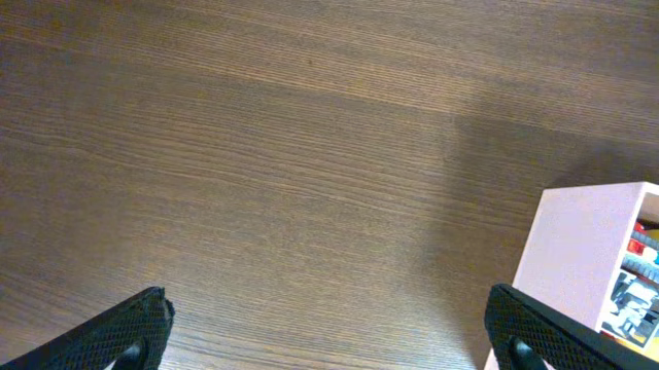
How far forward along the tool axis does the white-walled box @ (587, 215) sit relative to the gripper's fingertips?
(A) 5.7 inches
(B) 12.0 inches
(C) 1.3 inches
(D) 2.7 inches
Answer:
(A)
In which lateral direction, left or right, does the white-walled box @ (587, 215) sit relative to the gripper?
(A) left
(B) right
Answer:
(B)
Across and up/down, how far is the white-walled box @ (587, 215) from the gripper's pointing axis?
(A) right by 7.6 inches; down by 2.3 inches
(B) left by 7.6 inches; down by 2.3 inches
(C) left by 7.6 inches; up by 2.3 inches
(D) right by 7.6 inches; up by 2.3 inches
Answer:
(A)
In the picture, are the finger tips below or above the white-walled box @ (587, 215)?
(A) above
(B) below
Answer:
(B)
